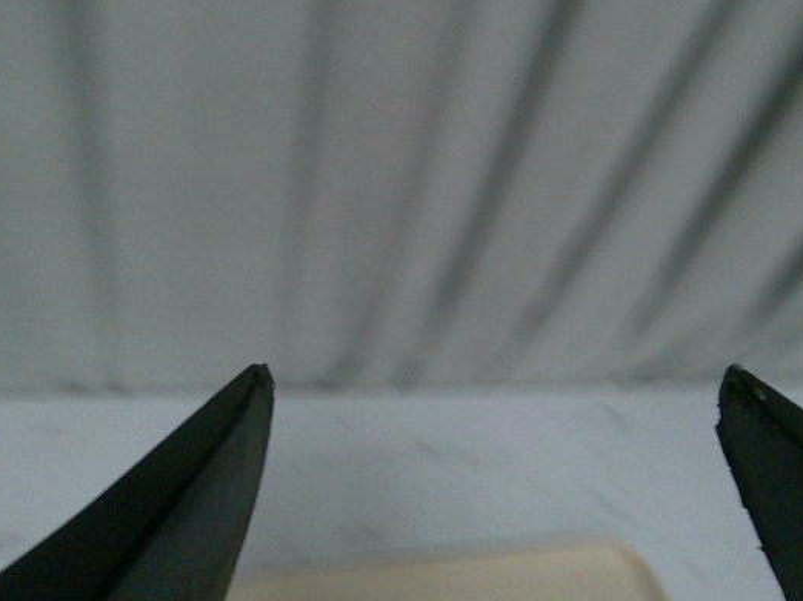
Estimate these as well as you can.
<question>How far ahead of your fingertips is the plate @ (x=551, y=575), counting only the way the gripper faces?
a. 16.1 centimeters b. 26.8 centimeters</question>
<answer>a. 16.1 centimeters</answer>
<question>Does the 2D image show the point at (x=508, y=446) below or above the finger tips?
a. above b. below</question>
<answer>b. below</answer>
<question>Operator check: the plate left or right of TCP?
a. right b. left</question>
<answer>a. right</answer>
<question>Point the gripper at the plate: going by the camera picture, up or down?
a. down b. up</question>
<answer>a. down</answer>
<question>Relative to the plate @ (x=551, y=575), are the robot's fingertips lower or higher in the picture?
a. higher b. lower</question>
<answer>a. higher</answer>
